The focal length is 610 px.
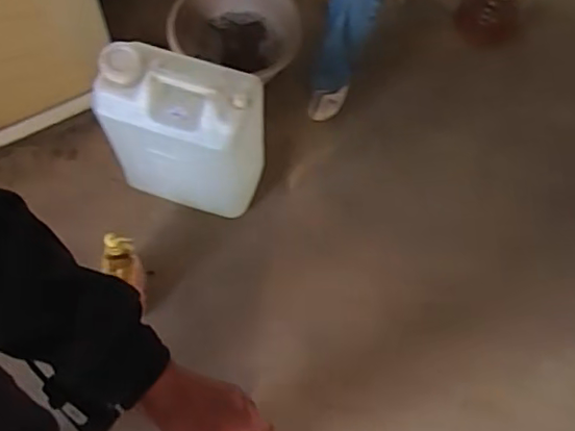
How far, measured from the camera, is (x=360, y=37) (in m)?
1.571

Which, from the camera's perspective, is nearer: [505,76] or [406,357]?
[406,357]

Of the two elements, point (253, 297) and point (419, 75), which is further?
point (419, 75)

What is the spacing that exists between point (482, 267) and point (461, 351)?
24.7cm

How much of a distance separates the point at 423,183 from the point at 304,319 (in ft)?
1.713

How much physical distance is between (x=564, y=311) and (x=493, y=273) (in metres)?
0.203

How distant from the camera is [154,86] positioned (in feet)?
4.179

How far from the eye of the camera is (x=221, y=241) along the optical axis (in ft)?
5.150

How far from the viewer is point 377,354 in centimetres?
149.4

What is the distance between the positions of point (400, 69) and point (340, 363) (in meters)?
0.939

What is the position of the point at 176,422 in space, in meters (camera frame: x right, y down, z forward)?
(-0.097, 0.180, 0.525)

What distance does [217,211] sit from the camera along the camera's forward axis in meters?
1.588

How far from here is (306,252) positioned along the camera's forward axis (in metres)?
1.589

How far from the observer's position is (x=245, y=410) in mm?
552

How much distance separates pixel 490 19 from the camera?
1767 millimetres

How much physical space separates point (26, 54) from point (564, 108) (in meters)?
1.575

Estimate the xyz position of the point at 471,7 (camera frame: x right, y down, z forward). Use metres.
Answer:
(0.568, -0.642, 1.885)

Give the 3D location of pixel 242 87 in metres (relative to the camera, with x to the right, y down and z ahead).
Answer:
(-0.094, -0.265, 1.258)

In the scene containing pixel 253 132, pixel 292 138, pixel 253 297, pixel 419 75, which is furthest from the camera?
pixel 419 75

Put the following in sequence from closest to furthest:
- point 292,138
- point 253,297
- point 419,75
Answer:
1. point 253,297
2. point 292,138
3. point 419,75

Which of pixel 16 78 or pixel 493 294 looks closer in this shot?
pixel 16 78

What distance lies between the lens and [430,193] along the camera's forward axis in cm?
170.7

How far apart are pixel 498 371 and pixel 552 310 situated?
0.241 metres
